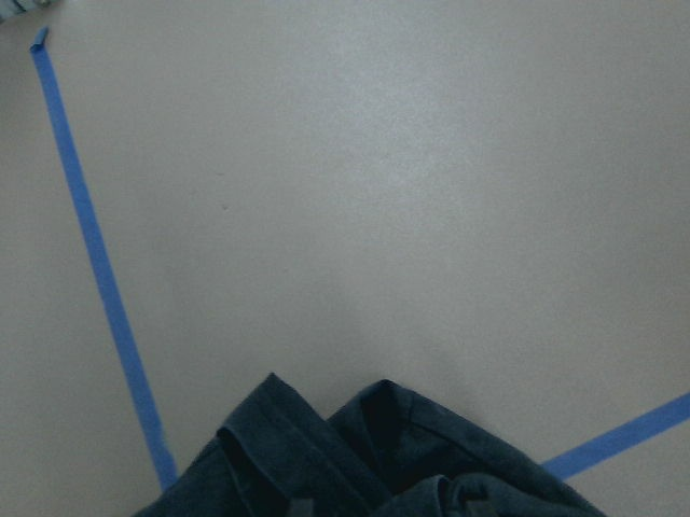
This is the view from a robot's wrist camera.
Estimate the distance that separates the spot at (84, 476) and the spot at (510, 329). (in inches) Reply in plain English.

As the crow flies, the spot at (84, 476) to the spot at (510, 329) is 8.6 inches.

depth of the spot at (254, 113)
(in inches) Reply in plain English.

The spot at (254, 113) appears at a camera distance of 11.5 inches.

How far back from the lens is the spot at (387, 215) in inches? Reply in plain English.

The estimated depth of the spot at (387, 215) from the camera is 10.5 inches.

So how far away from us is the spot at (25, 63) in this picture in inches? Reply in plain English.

Looking through the camera, the spot at (25, 63) is about 12.5 inches away.

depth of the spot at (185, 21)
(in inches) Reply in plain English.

The camera is separated from the spot at (185, 21) by 12.5 inches.

